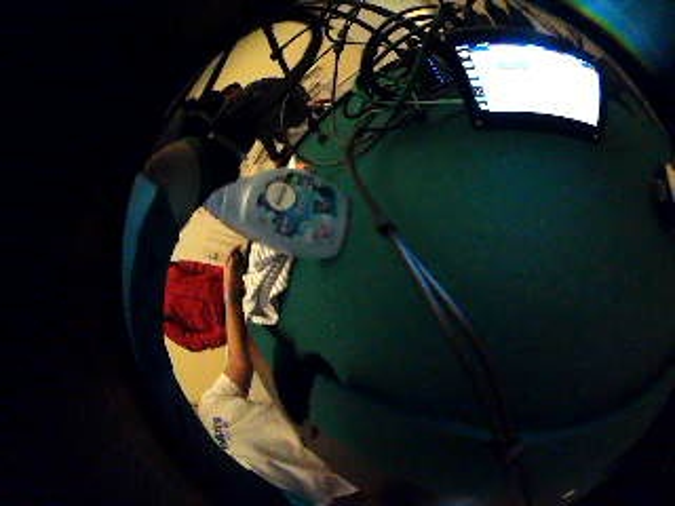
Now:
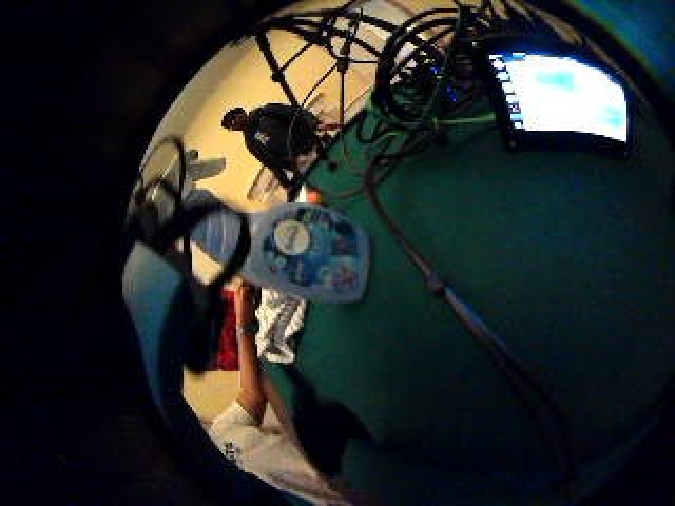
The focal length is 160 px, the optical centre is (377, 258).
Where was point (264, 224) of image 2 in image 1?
[259, 184]
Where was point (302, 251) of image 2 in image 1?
[288, 208]
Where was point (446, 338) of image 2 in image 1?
[404, 285]
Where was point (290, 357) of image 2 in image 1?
[273, 318]
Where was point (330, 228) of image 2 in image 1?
[313, 191]
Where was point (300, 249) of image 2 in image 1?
[287, 206]
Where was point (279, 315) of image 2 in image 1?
[265, 276]
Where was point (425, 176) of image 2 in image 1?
[402, 148]
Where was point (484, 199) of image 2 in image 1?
[447, 169]
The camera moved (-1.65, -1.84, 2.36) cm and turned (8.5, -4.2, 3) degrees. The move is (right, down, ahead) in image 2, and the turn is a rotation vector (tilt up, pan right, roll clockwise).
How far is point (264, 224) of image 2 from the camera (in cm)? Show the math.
Match in image 1: (259, 184)
Lens distortion: too large to triangulate
Estimated depth ≈ 12.0 cm
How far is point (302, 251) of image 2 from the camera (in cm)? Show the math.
Match in image 1: (288, 208)
Lens distortion: too large to triangulate
Estimated depth ≈ 13.7 cm
